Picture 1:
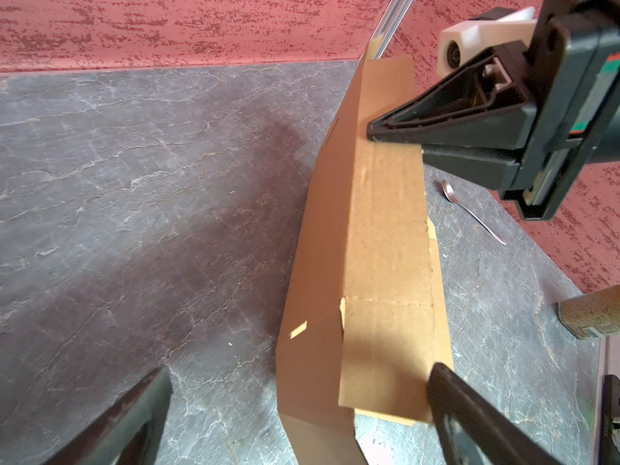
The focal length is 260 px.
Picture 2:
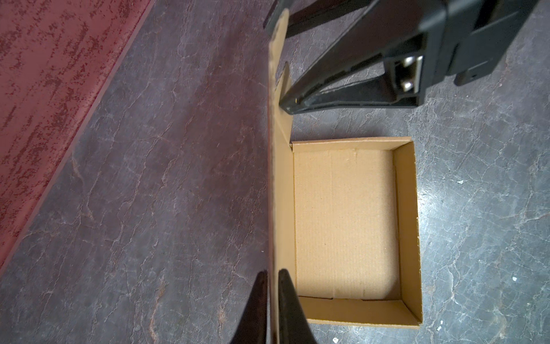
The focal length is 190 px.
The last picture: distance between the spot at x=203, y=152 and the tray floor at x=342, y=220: 21.9 cm
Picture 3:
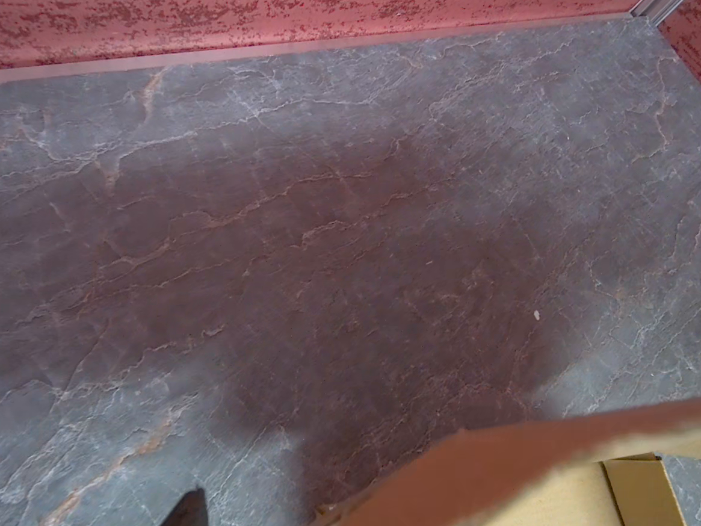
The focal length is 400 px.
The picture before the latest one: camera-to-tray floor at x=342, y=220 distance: 25.4 cm
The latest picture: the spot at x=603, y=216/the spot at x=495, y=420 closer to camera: the spot at x=495, y=420
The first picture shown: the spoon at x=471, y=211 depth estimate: 51.4 cm
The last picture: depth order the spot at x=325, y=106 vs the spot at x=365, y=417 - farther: the spot at x=325, y=106
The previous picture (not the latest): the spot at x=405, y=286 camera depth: 23.6 cm
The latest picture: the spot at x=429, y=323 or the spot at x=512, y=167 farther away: the spot at x=512, y=167
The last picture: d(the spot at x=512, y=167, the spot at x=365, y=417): 27.0 cm
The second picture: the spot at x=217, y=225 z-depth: 28.9 cm
